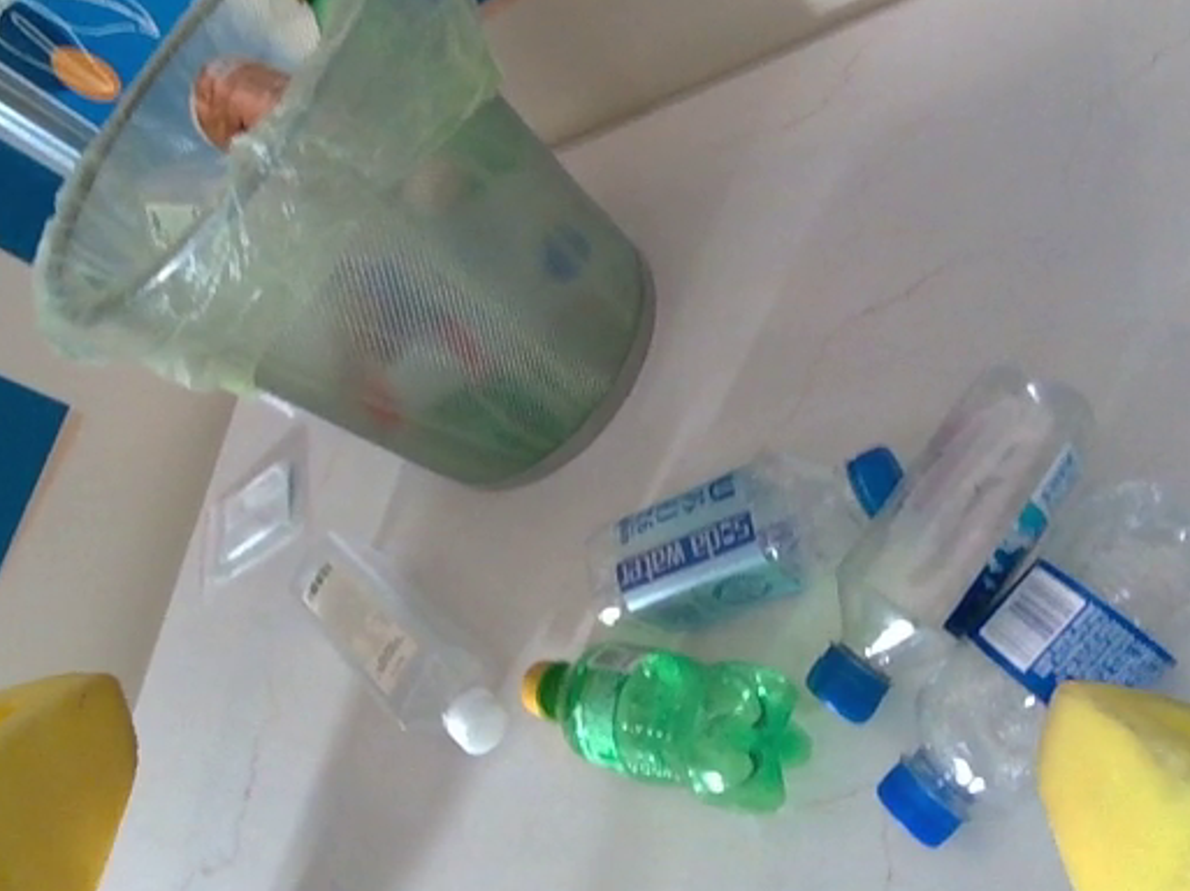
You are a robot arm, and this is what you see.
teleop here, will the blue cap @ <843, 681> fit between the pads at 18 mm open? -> No
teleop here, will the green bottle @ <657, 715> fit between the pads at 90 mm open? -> Yes
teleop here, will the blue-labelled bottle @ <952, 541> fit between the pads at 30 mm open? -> No
